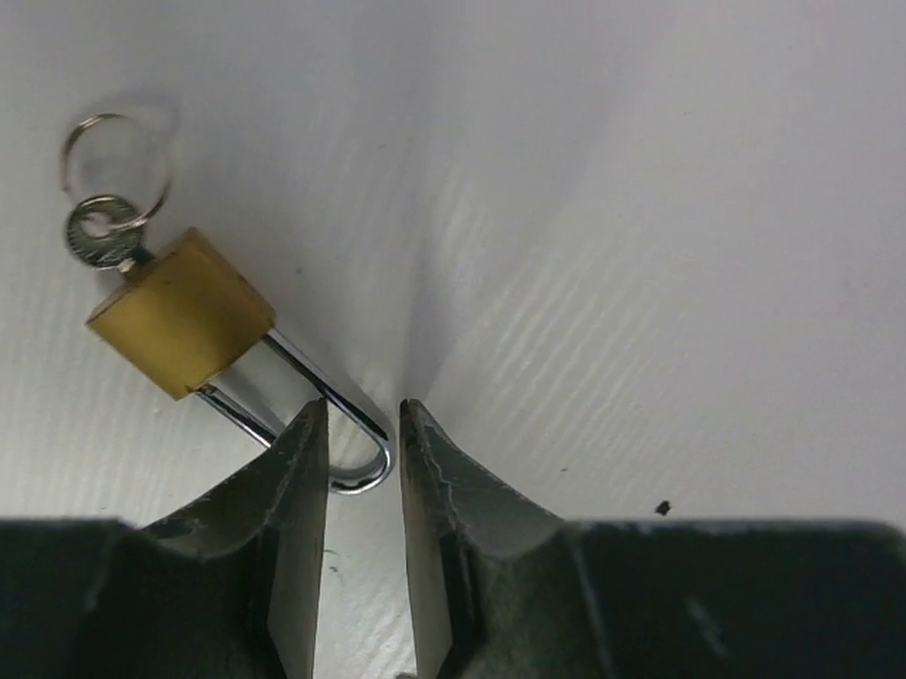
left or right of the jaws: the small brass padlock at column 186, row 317 Left, no doubt.
